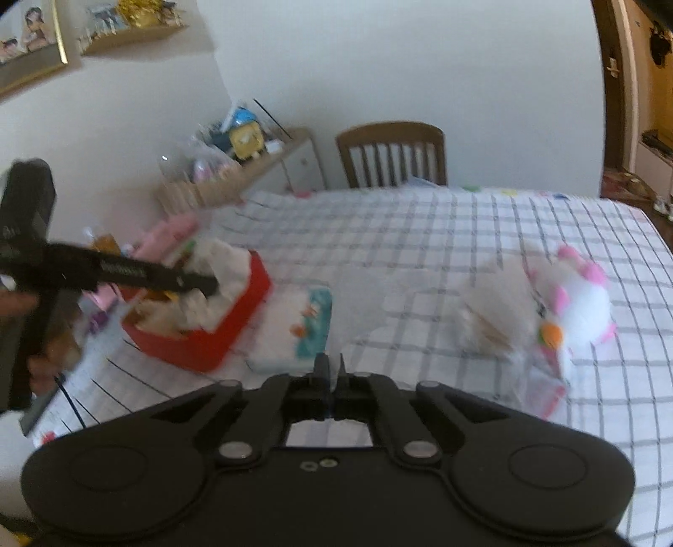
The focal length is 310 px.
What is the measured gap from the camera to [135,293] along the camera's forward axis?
586mm

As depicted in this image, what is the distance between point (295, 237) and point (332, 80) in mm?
897

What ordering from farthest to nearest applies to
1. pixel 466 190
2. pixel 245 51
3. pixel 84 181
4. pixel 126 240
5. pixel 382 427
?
pixel 245 51
pixel 126 240
pixel 84 181
pixel 466 190
pixel 382 427

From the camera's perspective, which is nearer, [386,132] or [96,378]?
[96,378]

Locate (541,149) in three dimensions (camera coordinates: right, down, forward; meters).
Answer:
(0.846, -0.553, 0.955)

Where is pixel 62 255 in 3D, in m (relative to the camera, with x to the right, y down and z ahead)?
(-0.165, -0.020, 0.140)

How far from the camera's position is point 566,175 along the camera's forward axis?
3.186 feet

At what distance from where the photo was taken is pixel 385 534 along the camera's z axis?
36 mm

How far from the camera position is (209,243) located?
0.852ft

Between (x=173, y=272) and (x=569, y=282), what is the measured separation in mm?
335

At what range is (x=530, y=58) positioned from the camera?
73.6 centimetres

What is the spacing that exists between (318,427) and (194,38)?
1.516 metres

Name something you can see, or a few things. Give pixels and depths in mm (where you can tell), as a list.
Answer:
- tin (198, 350): 346 mm
- thin clear plastic bag (361, 303)
- tissue pack (303, 332): 354 mm

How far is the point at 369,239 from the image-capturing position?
20.15 inches

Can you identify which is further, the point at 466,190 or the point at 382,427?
the point at 466,190

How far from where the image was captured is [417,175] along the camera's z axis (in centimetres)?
114.4

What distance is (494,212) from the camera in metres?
0.483

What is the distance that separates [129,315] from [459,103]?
4.055 feet
